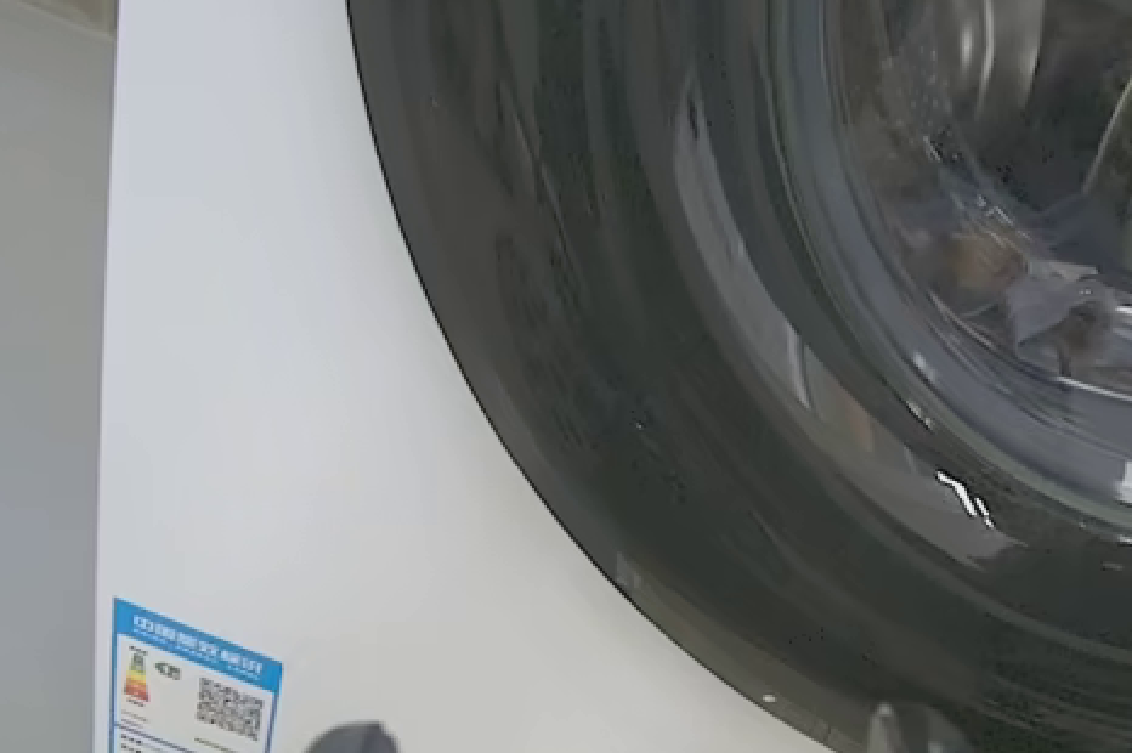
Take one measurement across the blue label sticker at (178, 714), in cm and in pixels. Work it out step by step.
Physical size: about 6.6 cm
Edge pixels: (110, 702), (273, 731)
Size in the image = sqrt((273 - 110)^2 + (731 - 702)^2) = 166 px
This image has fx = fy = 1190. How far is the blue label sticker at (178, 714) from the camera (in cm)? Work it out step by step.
Distance = focal length * physical size / size in the image = 1190 * 6.6 / 166 = 47.3 cm
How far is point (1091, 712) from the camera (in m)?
0.340
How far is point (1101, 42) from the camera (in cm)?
29.5
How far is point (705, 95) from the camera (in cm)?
27.9
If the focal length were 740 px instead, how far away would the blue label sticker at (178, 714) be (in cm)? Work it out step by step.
Distance = focal length * physical size / size in the image = 740 * 6.6 / 166 = 29.4 cm
